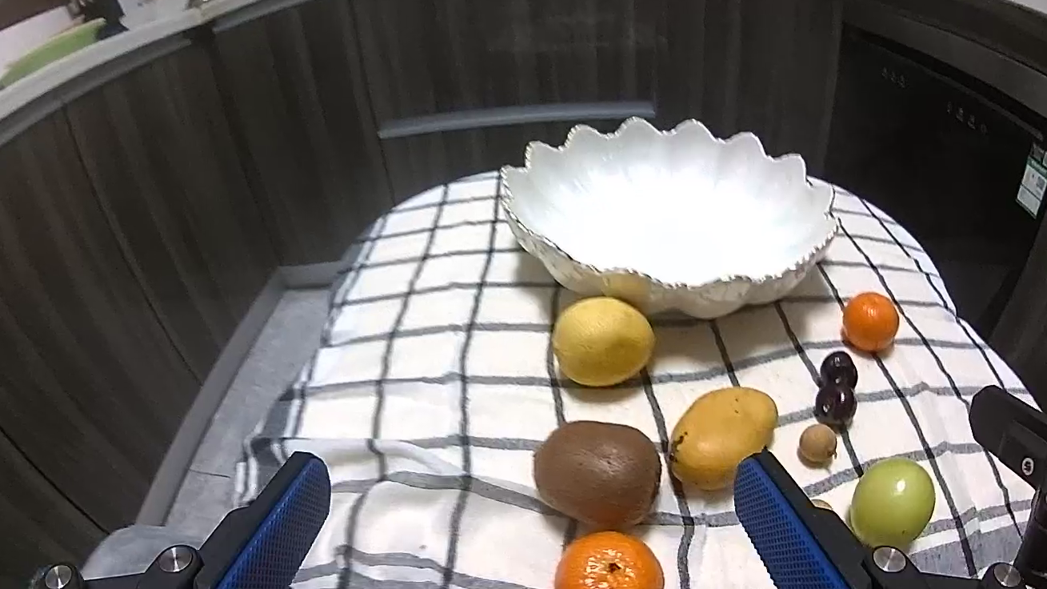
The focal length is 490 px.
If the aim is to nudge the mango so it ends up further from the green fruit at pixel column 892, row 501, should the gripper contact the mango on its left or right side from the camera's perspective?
right
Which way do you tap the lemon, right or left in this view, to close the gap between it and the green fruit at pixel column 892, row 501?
right
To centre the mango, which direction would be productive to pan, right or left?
right
